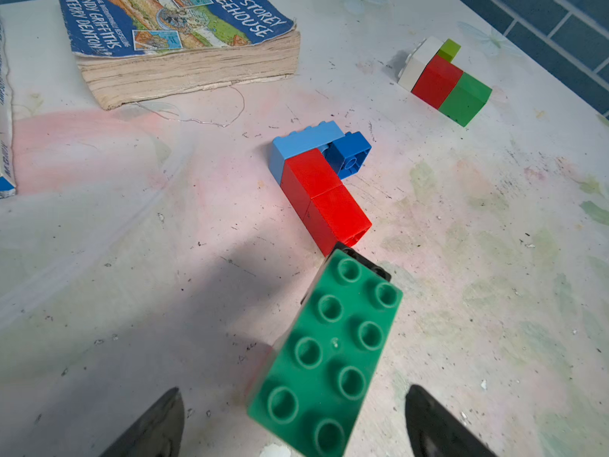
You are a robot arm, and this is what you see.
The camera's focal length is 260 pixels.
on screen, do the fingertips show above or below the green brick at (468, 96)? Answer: In the photo, the fingertips are below the green brick at (468, 96).
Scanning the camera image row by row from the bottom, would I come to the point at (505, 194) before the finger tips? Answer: No.
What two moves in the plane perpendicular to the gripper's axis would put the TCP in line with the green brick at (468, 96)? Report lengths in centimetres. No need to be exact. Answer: It's 20 cm right and 10 cm up in the gripper's frame.
